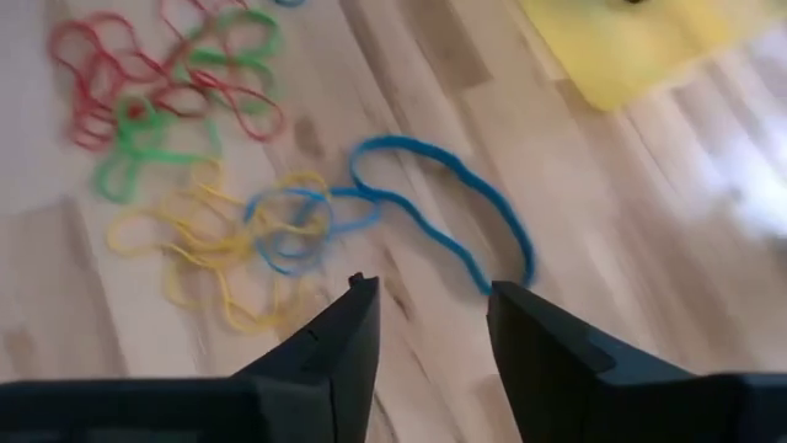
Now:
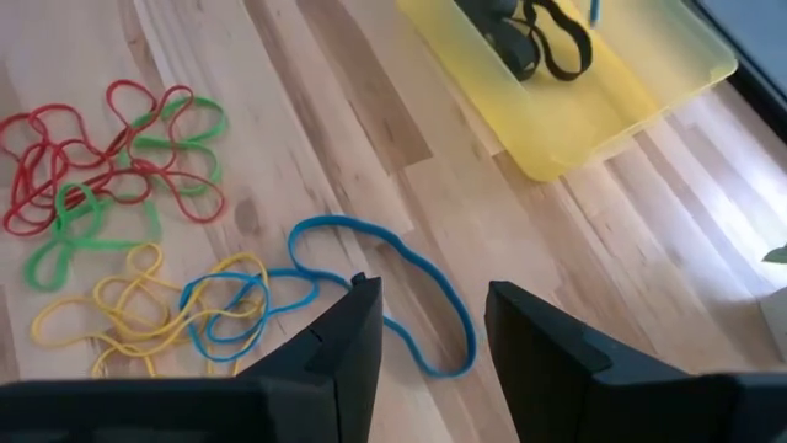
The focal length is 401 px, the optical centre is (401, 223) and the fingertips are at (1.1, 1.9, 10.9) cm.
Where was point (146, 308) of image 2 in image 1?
[212, 221]
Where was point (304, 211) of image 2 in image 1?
[362, 130]
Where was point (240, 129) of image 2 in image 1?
[296, 46]
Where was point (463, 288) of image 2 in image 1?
[522, 212]
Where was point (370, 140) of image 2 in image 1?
[428, 61]
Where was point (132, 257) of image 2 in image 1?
[195, 173]
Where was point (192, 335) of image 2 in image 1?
[259, 248]
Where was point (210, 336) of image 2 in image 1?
[277, 250]
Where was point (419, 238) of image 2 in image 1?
[478, 160]
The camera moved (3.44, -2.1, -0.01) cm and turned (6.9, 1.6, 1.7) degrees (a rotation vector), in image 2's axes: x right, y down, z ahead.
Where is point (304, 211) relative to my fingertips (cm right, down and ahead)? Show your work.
Same point in image 1: (362, 130)
Lens distortion: small
Corrected for the turn = (362, 130) rotated by (-6.9, -1.6, -1.7) degrees = (350, 181)
Parallax in x = 350 - 304 = 46 px
Pixels from centre = 350 - 401 = -51 px
Depth = (focal length * move right - pixels from centre * move ahead) / parallax = (401 * 3.44 - (-51) * (-0.01)) / 46 = (1379.44 - 0.51) / 46 = 1378.93 / 46 = 30.0 cm
Right of the camera = (x - centre x) * depth / focal length = (304 - 401) * 30.0 / 401 = -7.3 cm
Down from the camera = (y - centre y) * depth / focal length = (211 - 223) * 30.0 / 401 = -0.9 cm
Offset = (right, down, depth) - fingertips = (-7.3, -0.9, 30.0) - (1.1, 1.9, 10.9) = (-8.4, -2.8, 19.1) cm
Is that point where the fingertips would close? no
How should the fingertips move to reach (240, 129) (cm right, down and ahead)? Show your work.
Same point in image 1: (296, 46)
Lens distortion: small
Corrected for the turn = (296, 46) rotated by (-6.9, -1.6, -1.7) degrees = (284, 103)
Parallax in x = 284 - 240 = 44 px
Pixels from centre = 284 - 401 = -117 px
Depth = (focal length * move right - pixels from centre * move ahead) / parallax = (401 * 3.44 - (-117) * (-0.01)) / 44 = (1379.44 - 1.17) / 44 = 1378.27 / 44 = 31.3 cm
Right of the camera = (x - centre x) * depth / focal length = (240 - 401) * 31.3 / 401 = -12.6 cm
Down from the camera = (y - centre y) * depth / focal length = (129 - 223) * 31.3 / 401 = -7.3 cm
Offset = (right, down, depth) - fingertips = (-12.6, -7.3, 31.3) - (1.1, 1.9, 10.9) = (-13.7, -9.2, 20.4) cm
Is that point where the fingertips would close? no
